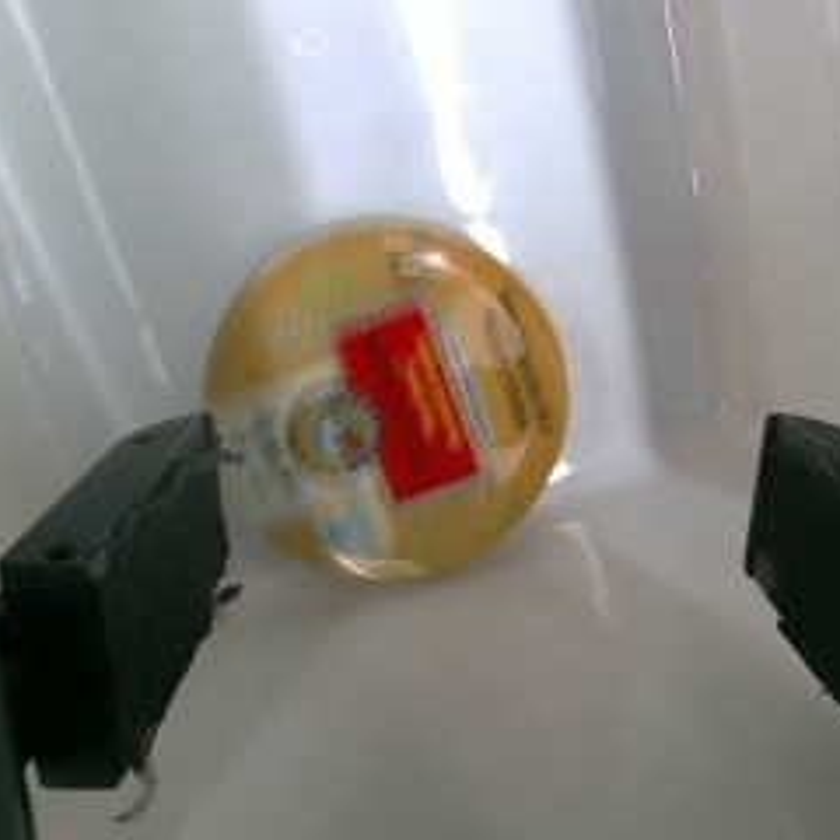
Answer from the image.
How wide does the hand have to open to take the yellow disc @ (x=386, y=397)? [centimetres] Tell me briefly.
The physical width of the yellow disc @ (x=386, y=397) comes out to 7.2 cm.
